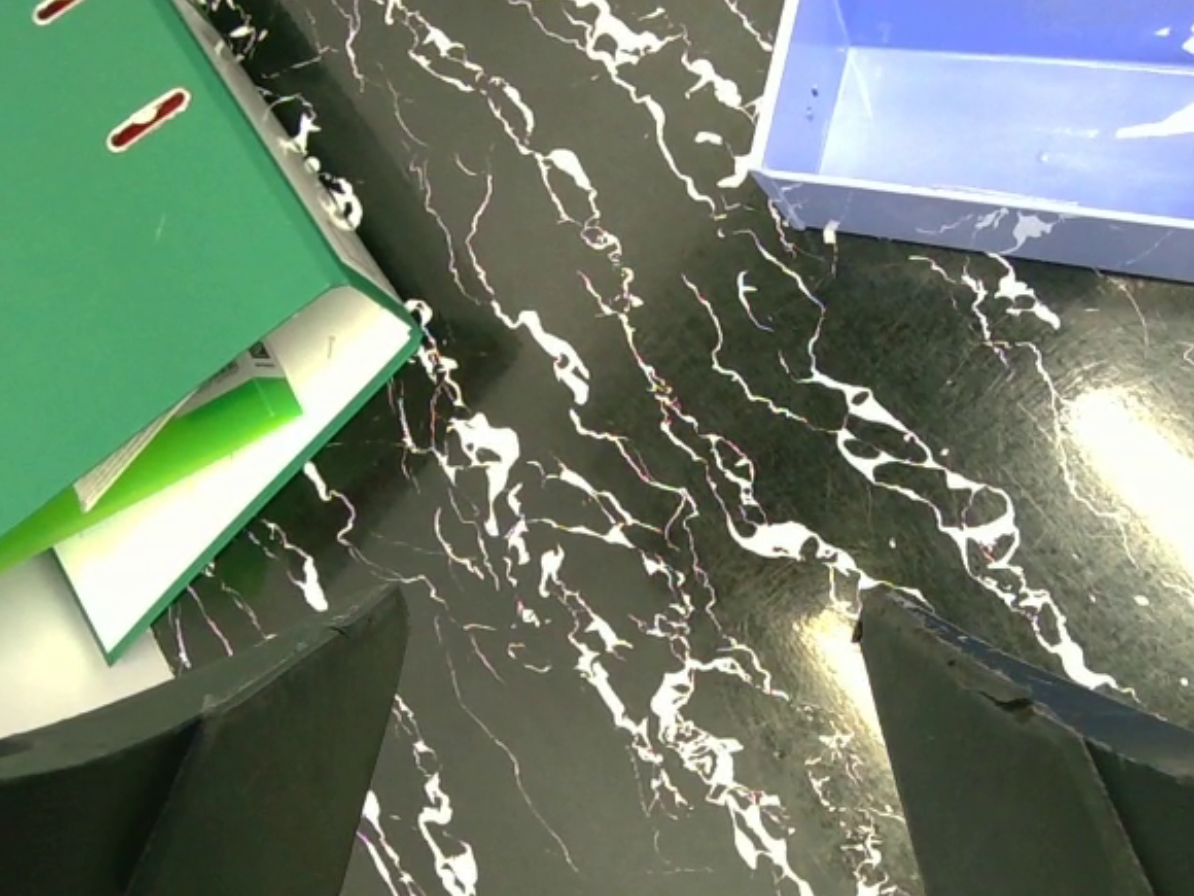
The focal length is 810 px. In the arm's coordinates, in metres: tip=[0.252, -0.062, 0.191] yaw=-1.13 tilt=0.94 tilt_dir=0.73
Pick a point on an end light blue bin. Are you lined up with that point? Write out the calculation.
End light blue bin: at (1090, 130)
Where the gripper would land if lowered straight down: (804, 556)
Offset right in the picture ~ 0.101 m
Offset up in the picture ~ 0.155 m
Picture right, in the arm's axes = (cos(yaw), sin(yaw)) = (cos(-1.13), sin(-1.13)) = (0.427, -0.904)
Picture up, in the arm's axes = (-sin(yaw), cos(yaw)) = (0.904, 0.427)
Move = offset right * picture right + offset up * picture up = 0.101 * (0.427, -0.904) + 0.155 * (0.904, 0.427) = (0.183, -0.025) m
Target = tip + move = (0.252, -0.062) + (0.183, -0.025) = (0.435, -0.087) m
Length of the move = sqrt(0.183**2 + (-0.025)**2) = 0.185 m
Lined up (within 0.02 m)? 0.185 >= 0.02, so no
